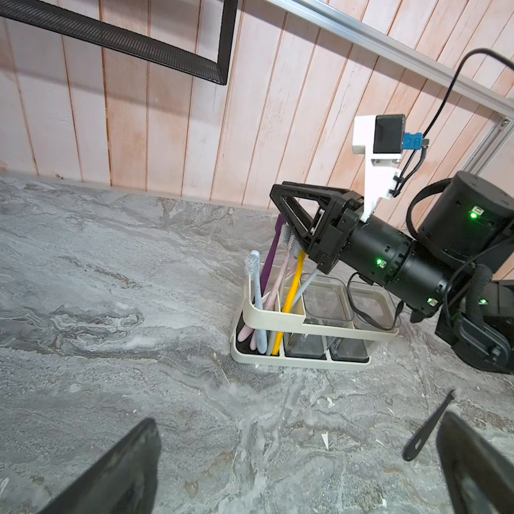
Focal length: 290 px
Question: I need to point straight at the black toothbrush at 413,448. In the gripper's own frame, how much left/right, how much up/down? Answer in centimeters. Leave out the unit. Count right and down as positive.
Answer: 16.2, 31.3

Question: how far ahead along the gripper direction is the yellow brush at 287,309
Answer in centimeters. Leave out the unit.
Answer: 22.9

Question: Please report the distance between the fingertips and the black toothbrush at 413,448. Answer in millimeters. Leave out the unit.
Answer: 400

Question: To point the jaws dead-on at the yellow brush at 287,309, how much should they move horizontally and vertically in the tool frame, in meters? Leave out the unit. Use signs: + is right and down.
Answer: -0.014, 0.120

